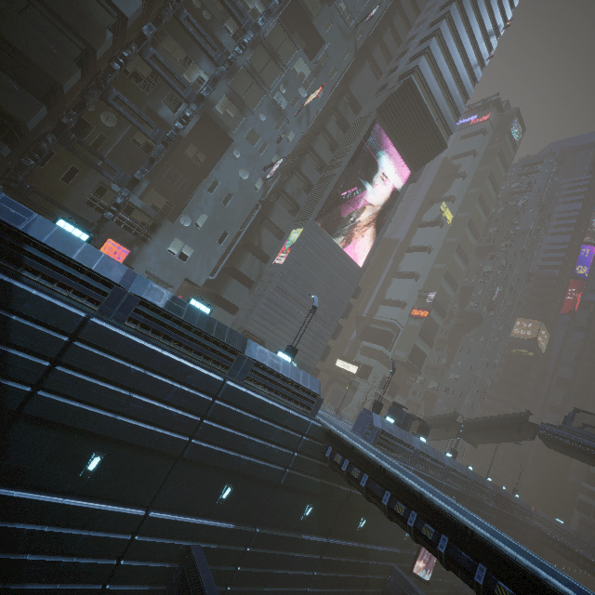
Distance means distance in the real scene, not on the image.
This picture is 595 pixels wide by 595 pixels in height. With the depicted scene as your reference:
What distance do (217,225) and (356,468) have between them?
67.3 feet

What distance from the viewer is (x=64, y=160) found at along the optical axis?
19344 millimetres

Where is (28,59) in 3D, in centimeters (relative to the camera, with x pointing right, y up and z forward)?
(-1443, 1278, 1595)

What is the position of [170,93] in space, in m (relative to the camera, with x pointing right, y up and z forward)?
(-9.60, 15.44, 22.52)

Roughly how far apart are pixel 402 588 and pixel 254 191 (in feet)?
109

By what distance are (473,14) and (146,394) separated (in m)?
52.2

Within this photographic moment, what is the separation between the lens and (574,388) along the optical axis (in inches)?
3127

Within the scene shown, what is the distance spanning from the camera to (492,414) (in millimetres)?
75750

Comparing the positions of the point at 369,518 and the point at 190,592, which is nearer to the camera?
the point at 190,592

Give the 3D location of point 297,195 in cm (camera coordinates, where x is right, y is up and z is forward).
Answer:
(5, 1072, 3133)

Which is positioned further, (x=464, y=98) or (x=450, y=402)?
(x=450, y=402)

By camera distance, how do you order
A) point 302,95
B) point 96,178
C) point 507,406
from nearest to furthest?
point 96,178, point 302,95, point 507,406

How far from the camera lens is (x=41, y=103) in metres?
16.3

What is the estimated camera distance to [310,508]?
17359 millimetres

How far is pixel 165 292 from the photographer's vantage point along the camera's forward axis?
12.7 metres

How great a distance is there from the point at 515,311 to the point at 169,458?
2997 inches

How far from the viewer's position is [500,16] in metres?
39.1

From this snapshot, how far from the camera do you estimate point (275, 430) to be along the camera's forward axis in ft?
50.6

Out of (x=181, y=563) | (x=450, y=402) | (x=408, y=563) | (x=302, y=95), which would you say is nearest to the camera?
(x=181, y=563)

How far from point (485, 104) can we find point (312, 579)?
85.9 metres

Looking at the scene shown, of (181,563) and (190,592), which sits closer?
(190,592)

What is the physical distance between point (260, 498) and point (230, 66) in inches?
1144

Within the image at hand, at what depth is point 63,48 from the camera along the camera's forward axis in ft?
55.2
